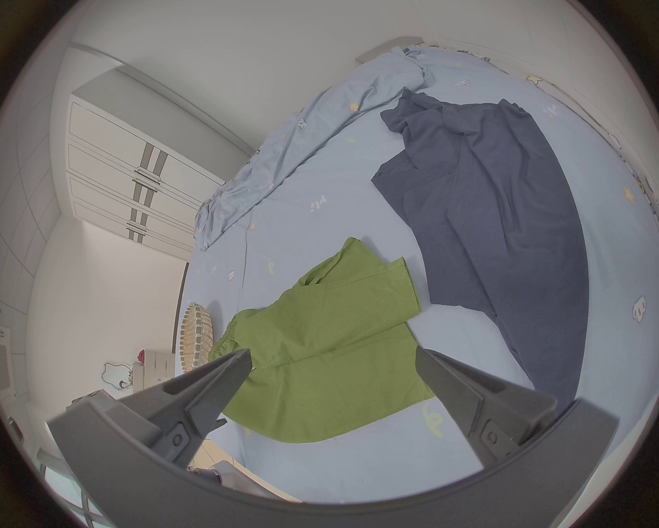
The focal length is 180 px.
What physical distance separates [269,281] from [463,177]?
46.1 cm

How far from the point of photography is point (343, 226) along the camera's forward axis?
1.157ft

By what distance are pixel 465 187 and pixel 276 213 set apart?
0.492m

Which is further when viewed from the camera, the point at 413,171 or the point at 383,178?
the point at 383,178

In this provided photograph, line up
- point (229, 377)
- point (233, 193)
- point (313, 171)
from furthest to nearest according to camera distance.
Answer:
point (233, 193), point (313, 171), point (229, 377)

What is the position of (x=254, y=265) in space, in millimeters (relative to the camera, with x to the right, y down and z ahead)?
(-220, 4, 507)

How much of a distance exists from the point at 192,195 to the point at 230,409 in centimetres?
151.3

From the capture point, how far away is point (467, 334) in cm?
17.6

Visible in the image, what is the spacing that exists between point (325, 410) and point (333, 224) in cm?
34.7

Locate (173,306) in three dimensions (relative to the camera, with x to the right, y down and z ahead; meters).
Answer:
(-2.819, 0.772, 2.544)

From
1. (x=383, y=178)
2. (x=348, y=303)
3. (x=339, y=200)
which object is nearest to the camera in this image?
(x=348, y=303)

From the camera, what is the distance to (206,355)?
1.554 ft

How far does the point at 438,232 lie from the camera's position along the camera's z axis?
230 millimetres

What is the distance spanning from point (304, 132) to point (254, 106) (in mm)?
1101

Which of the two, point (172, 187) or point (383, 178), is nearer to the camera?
point (383, 178)

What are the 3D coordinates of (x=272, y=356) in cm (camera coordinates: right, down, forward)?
(-10.5, 17.3, 30.1)

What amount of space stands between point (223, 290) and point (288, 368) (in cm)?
43.4

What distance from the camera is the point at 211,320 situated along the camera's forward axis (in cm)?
59.3

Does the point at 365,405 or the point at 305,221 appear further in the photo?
the point at 305,221

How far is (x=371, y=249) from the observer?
0.298 m

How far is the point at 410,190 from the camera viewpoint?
0.277 metres

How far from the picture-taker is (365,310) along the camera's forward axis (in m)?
0.254

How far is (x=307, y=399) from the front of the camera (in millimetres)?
266
